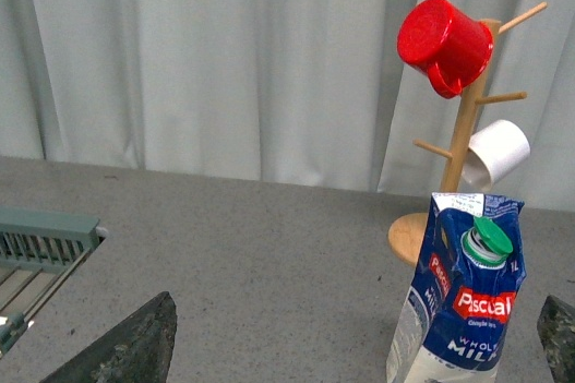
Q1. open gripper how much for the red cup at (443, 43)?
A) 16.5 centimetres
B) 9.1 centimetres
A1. B) 9.1 centimetres

